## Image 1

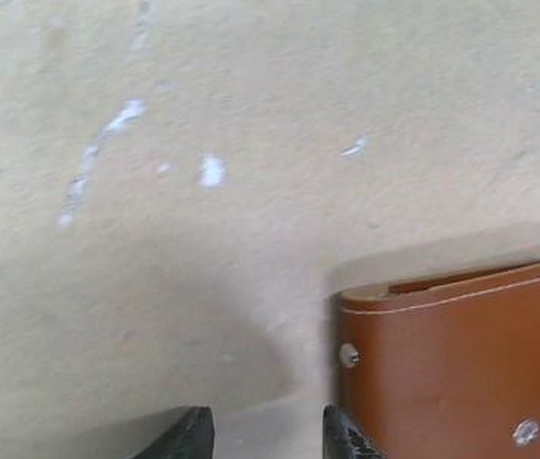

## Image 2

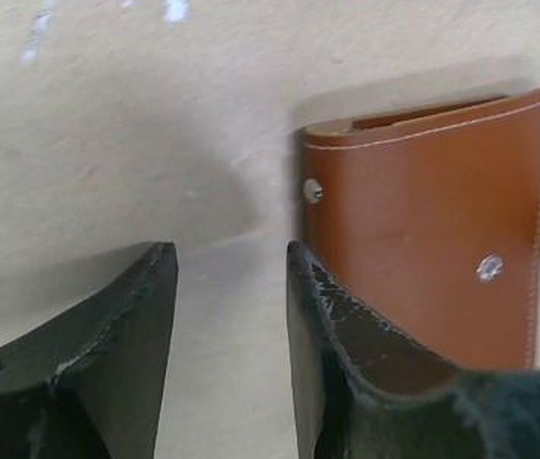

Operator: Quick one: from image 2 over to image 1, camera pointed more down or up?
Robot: Up
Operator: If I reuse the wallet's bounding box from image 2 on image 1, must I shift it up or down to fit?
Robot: Down
